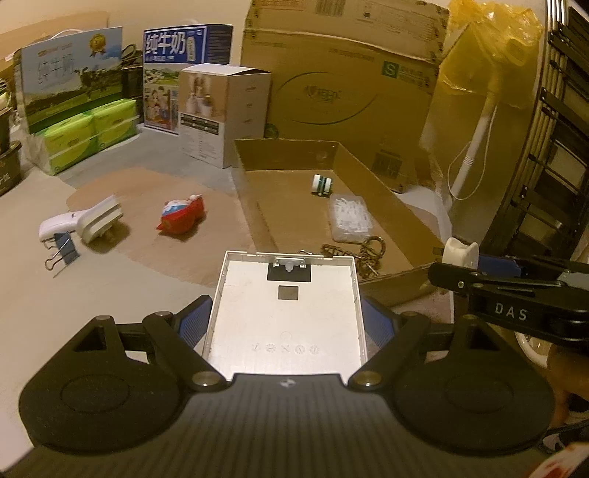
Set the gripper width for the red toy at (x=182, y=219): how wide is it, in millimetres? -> roughly 45 millimetres
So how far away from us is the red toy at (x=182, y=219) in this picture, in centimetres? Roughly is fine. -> roughly 33 centimetres
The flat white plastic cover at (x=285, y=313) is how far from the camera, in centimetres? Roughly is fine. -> roughly 15 centimetres
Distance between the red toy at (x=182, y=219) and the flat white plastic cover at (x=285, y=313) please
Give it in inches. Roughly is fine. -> roughly 9 inches
